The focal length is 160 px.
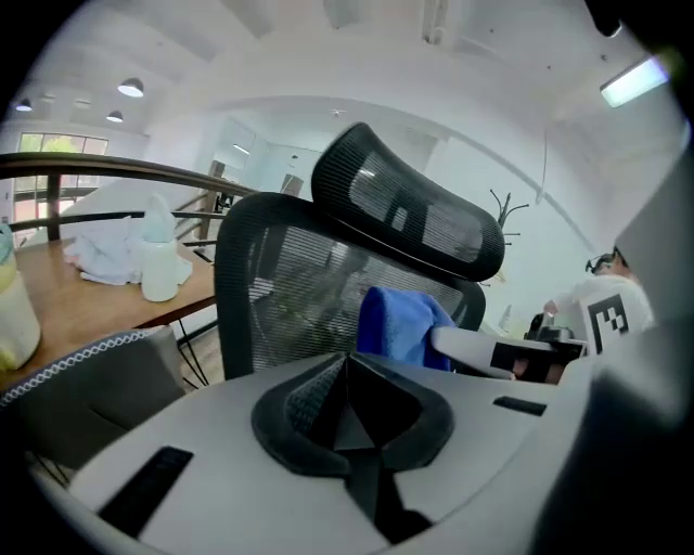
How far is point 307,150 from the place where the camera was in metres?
3.102

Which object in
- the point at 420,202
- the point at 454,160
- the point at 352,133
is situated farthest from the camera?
the point at 454,160

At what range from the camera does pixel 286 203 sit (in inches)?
7.44

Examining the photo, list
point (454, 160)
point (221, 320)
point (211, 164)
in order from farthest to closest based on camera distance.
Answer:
point (211, 164) > point (454, 160) > point (221, 320)

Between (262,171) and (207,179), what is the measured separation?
3617 mm

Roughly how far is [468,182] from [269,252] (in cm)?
162.4

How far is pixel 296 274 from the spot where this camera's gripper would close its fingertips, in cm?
13.2

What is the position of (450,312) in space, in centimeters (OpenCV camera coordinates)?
(22.9, 8.3, 31.6)

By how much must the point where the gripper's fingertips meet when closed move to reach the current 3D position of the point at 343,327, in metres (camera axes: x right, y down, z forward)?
(-0.011, 0.028, 0.133)

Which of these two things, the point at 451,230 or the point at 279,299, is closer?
the point at 279,299

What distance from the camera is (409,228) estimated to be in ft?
0.783

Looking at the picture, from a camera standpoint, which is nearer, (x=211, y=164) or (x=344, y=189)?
(x=344, y=189)

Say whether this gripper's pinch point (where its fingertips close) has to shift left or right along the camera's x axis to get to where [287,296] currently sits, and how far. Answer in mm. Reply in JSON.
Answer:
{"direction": "left", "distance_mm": 83}

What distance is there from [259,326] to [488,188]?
177.8cm

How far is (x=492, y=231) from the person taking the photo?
242mm

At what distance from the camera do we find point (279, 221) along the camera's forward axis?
0.622 ft

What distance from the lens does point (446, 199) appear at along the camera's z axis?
0.259m

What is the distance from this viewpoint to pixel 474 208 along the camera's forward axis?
26.1 cm

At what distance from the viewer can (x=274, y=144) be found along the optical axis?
10.503 ft

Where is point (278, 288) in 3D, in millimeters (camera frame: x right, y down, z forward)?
(-86, 18, 202)

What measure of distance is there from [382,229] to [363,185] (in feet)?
0.212

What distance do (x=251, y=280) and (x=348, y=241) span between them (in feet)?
0.453

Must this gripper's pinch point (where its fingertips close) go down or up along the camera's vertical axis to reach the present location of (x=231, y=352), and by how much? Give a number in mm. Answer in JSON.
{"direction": "down", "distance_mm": 51}

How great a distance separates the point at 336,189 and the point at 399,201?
0.345 feet

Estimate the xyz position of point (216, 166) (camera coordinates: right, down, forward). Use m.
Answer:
(-1.734, -1.462, 1.624)

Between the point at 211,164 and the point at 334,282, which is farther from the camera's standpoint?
the point at 211,164

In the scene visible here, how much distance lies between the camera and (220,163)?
1644 millimetres
